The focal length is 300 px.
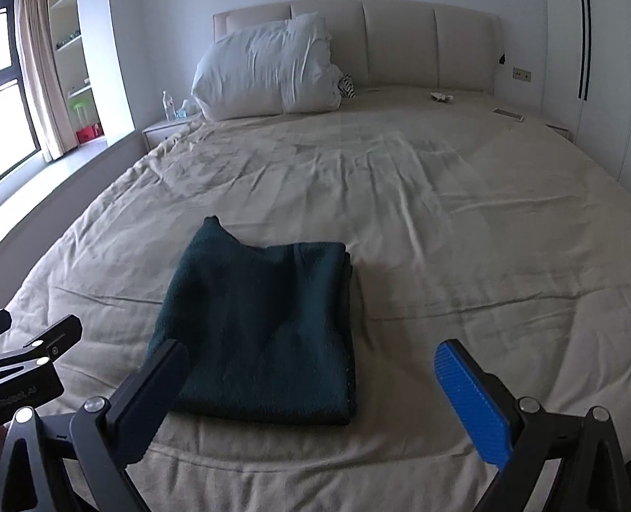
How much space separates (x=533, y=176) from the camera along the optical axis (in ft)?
1.976

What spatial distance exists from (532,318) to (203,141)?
1.069 m

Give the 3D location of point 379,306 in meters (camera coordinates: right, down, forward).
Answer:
(0.078, 0.062, 0.358)

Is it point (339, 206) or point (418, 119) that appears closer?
point (339, 206)

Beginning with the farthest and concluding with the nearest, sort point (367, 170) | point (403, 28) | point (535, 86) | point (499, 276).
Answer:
point (535, 86), point (403, 28), point (367, 170), point (499, 276)

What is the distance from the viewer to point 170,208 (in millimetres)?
593

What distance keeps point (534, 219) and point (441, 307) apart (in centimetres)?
32.3

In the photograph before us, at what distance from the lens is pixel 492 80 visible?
1505 millimetres

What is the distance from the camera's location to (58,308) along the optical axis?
37.2cm

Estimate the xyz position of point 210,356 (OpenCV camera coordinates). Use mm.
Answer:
(-106, 102, 280)

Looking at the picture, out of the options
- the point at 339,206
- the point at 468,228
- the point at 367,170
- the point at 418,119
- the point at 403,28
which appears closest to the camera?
the point at 468,228

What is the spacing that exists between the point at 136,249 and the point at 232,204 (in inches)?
8.34

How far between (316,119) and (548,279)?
0.972 metres

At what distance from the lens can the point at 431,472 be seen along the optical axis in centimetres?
20.0

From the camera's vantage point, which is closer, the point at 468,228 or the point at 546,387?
the point at 546,387

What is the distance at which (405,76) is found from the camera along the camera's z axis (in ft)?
5.071

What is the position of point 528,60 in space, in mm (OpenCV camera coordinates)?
(1579, -1440, 1437)

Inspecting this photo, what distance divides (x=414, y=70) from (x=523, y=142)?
3.396ft

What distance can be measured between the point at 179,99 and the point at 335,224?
6.660 feet

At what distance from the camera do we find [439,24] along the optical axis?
1309 mm

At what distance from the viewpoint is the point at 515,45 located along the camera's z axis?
4.534ft

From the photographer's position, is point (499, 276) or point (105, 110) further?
point (105, 110)

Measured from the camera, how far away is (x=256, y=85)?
1.061m
